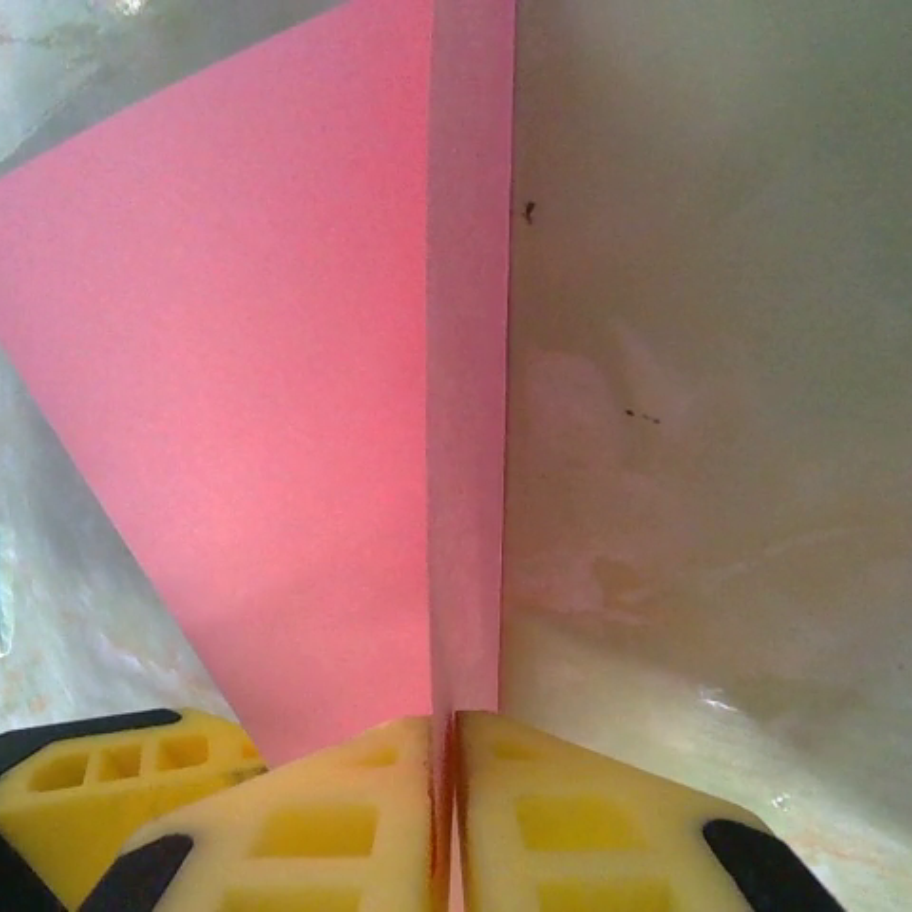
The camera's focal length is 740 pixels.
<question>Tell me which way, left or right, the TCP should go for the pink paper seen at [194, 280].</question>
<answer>Left.</answer>
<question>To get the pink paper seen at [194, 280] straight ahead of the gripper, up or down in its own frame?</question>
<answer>Up.</answer>
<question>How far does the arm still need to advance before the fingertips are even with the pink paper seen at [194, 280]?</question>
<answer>5.9 centimetres.</answer>
